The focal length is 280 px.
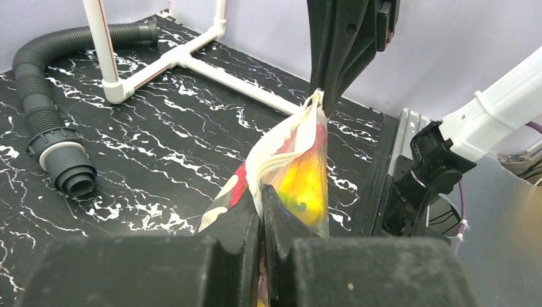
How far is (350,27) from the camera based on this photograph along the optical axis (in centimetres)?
21.4

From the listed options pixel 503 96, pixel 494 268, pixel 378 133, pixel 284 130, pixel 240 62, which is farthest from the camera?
pixel 240 62

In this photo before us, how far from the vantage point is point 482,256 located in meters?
0.462

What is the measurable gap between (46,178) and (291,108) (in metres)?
0.441

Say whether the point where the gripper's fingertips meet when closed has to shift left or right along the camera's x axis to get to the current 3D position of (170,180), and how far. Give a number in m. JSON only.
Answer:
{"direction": "left", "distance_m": 0.150}

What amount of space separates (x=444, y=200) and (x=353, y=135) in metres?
0.218

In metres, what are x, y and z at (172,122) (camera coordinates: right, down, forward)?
(-0.178, -0.064, 0.526)

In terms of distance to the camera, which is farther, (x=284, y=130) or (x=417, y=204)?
(x=417, y=204)

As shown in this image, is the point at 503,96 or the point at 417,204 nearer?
the point at 503,96

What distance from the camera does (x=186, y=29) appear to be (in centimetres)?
78.1

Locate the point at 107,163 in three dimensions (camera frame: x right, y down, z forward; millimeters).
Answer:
(-254, 12, 438)

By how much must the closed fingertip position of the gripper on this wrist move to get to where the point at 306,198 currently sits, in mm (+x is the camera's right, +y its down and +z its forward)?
(30, 12, 41)

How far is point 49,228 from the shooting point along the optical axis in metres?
0.357

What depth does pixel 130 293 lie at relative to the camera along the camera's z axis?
0.098 feet

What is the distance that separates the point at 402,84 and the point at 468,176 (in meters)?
0.258

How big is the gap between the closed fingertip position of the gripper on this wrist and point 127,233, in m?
0.303

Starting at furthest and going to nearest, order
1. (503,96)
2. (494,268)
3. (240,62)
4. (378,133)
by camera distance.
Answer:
(240,62) > (378,133) > (494,268) > (503,96)

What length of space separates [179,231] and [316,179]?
0.264 metres

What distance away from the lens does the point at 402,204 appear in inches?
19.36

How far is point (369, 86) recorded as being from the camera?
0.720 metres

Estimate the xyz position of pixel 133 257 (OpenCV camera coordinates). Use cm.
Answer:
(-1.6, 1.2, 3.2)

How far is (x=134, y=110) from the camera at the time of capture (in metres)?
0.527

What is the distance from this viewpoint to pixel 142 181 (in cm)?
43.0

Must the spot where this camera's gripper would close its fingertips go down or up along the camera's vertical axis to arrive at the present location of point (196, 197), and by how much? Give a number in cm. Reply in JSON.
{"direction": "down", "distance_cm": 4.6}

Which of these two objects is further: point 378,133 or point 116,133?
point 378,133

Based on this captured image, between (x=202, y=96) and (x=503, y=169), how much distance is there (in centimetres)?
71.1

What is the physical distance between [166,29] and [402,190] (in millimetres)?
717
